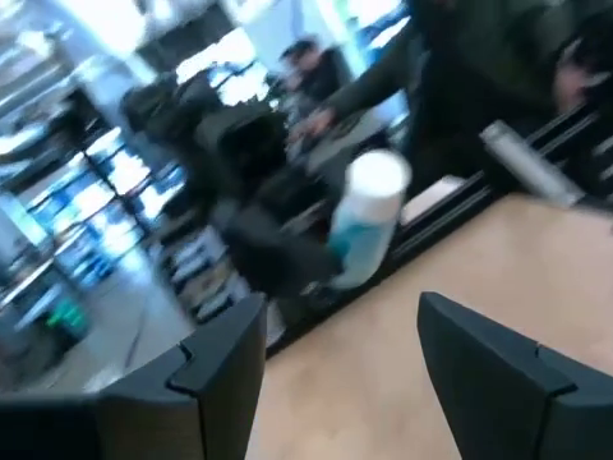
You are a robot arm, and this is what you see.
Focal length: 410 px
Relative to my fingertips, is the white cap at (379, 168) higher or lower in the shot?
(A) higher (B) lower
A
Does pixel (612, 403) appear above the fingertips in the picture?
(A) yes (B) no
B
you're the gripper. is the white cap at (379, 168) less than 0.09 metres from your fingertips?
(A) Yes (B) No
A
